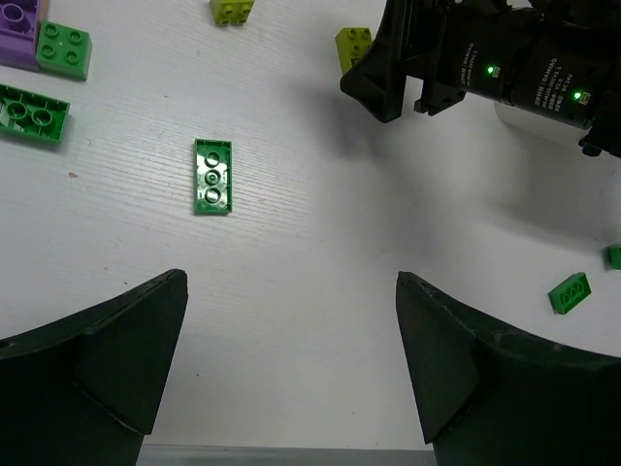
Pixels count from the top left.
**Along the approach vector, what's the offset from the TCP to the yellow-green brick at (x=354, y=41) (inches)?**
Roughly 12.4 inches

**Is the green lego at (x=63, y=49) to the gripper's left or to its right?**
Left

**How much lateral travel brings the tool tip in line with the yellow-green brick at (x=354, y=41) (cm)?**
Right: 5.5 centimeters

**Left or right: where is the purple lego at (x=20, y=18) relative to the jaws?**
Left

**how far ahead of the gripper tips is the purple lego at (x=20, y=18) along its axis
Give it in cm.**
Roughly 21.2 centimeters

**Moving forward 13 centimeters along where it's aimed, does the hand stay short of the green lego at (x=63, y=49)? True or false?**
True

